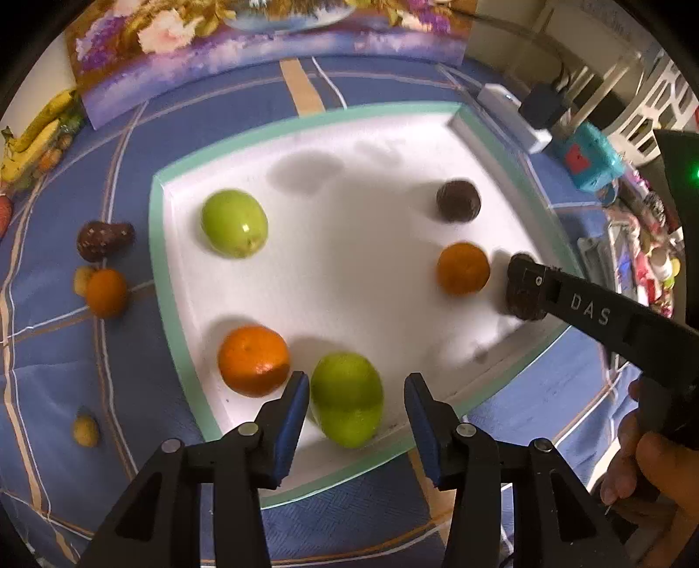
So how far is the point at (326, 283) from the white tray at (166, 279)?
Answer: about 0.099 meters
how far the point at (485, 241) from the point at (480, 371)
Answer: about 0.099 meters
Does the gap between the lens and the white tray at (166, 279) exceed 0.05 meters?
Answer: yes
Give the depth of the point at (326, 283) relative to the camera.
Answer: about 0.162 meters
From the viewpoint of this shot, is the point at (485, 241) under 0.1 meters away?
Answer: no
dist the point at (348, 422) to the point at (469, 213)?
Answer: about 0.152 meters
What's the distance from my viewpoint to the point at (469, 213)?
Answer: about 0.165 meters
